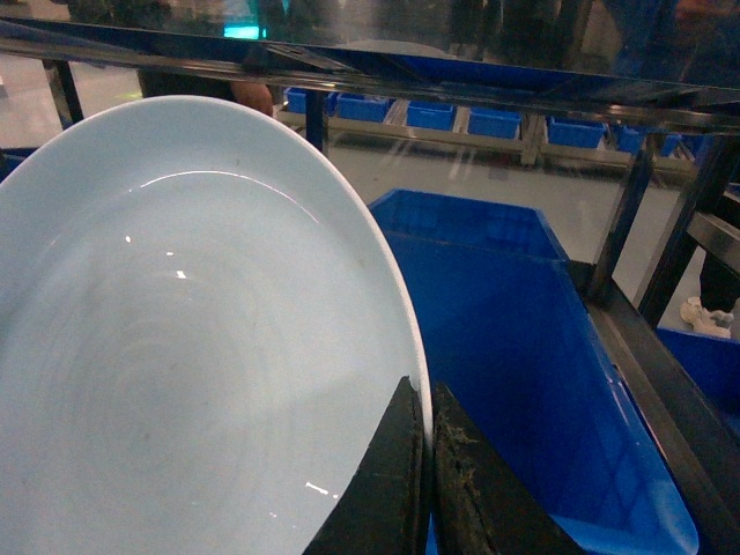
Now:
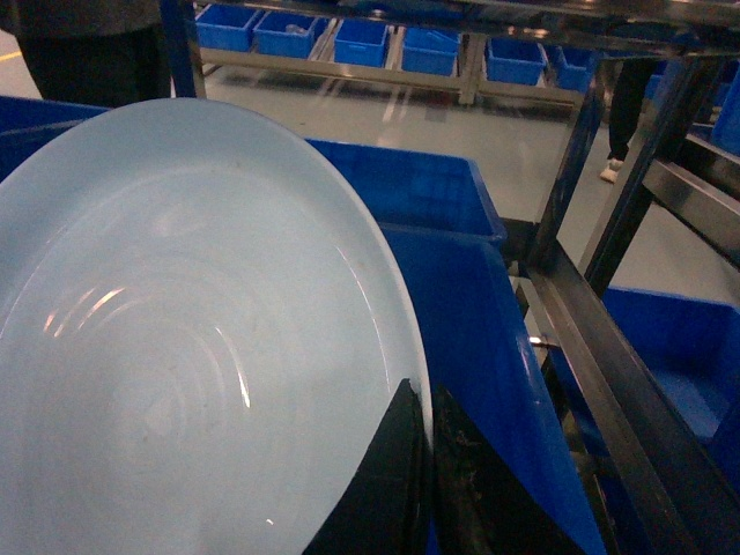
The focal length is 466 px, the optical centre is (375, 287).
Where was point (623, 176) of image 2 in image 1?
[670, 225]
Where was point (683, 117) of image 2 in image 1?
[720, 178]
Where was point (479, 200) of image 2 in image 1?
[546, 239]
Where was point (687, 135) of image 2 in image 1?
[724, 193]
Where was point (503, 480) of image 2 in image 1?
on the gripper
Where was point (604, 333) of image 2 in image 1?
[650, 350]
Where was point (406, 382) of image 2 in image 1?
on the gripper
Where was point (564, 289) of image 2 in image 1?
[618, 319]
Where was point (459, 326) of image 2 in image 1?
[533, 321]
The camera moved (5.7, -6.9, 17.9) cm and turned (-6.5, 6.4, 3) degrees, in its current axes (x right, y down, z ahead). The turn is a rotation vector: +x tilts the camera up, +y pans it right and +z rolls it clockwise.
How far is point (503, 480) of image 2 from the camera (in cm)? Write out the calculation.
Match in image 1: it moves with the camera, so can't triangulate
Depth ≈ 7.0 cm
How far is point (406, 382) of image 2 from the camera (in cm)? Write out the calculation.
Match in image 1: it moves with the camera, so can't triangulate
Depth ≈ 9.0 cm
